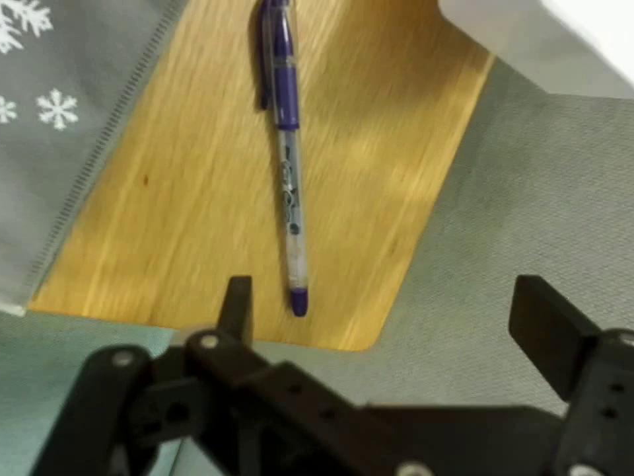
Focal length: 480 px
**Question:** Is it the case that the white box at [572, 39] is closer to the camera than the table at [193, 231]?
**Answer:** yes

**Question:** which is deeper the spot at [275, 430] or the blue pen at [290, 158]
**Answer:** the blue pen at [290, 158]

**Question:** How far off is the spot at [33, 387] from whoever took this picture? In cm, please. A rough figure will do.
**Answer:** 46 cm

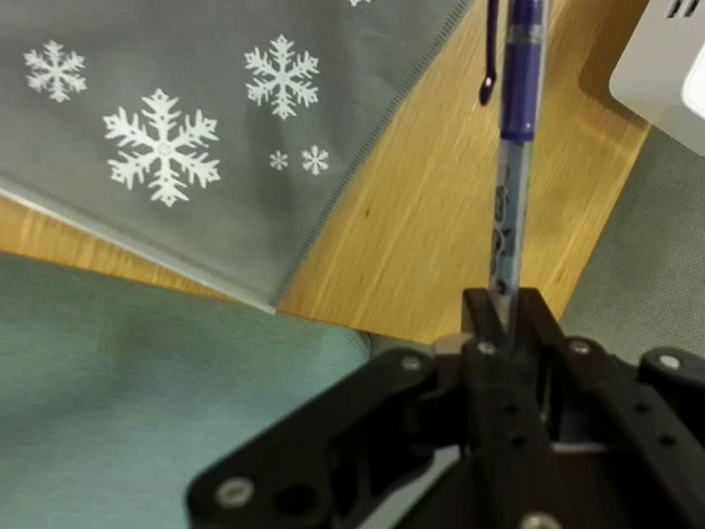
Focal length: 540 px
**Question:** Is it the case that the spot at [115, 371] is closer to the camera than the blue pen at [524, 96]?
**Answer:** no

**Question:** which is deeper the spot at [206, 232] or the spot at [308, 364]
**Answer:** the spot at [308, 364]

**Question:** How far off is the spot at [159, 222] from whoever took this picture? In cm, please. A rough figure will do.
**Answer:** 23 cm

